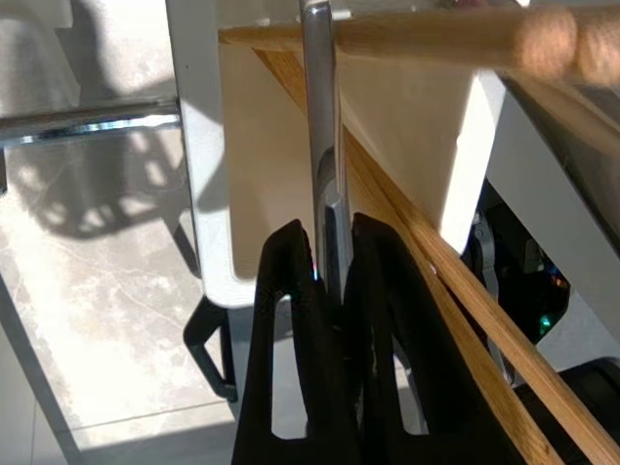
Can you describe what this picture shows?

A black gripper holds a shiny metal object above a pale tray-like container, with wooden rods crossing the view and a sunlit tiled floor below.

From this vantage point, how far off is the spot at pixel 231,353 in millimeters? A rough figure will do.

about 758 mm

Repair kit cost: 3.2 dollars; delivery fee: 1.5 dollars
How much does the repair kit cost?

The repair kit costs 3.2 dollars.

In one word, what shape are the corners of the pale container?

Rounded

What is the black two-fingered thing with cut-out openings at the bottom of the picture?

It is the gripper.

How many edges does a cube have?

Twelve edges

